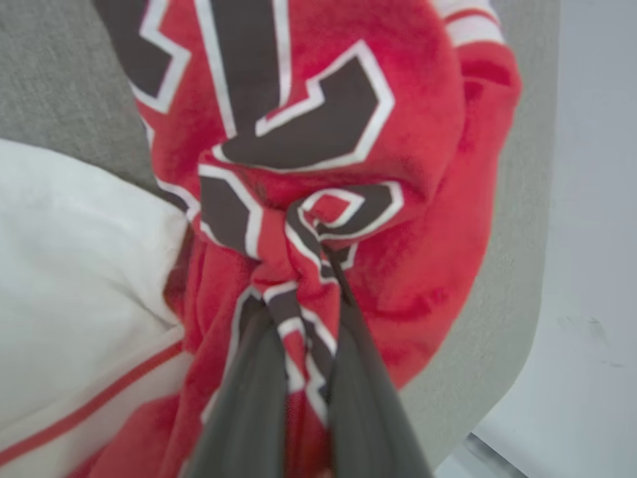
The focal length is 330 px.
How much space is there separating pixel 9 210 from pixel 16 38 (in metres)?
0.051

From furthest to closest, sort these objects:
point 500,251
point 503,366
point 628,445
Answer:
point 628,445 → point 503,366 → point 500,251

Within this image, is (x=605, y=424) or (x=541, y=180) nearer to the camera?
(x=541, y=180)

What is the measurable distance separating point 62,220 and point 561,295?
0.641 meters

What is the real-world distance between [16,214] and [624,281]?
621 mm

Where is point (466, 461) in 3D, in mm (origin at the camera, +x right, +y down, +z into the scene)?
(360, 542, 793)

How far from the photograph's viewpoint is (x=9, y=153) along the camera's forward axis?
0.090 meters

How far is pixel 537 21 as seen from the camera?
21.5 centimetres

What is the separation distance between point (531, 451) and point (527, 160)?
0.803m

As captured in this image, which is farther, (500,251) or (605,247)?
(605,247)

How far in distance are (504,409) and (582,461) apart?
157mm

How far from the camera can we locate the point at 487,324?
284 mm

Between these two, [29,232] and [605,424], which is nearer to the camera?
[29,232]

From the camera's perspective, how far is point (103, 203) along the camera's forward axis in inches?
4.05

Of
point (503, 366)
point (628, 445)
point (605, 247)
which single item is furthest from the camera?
point (628, 445)

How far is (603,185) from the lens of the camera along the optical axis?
0.414 metres

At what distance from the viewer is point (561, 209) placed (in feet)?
1.538

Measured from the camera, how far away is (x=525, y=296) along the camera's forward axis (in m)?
0.319

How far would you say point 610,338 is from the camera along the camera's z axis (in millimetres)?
491

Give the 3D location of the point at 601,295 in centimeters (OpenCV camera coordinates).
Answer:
(41.0, 8.2, 47.5)

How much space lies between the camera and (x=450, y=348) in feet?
0.840

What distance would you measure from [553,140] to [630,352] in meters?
0.416

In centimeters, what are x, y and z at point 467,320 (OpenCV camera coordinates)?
(11.6, 6.3, 25.7)
